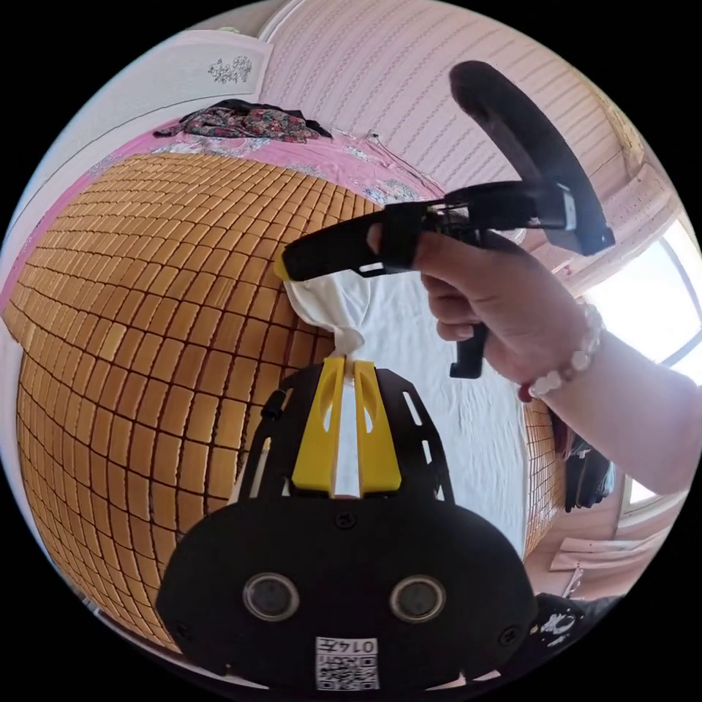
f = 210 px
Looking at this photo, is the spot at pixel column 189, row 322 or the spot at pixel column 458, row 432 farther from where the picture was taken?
The spot at pixel column 458, row 432
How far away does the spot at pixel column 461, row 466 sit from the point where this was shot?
Approximately 24.1 cm
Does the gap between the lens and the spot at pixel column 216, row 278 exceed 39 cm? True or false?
False
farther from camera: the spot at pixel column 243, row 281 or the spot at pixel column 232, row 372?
The spot at pixel column 243, row 281
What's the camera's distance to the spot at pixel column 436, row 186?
Approximately 88.9 cm
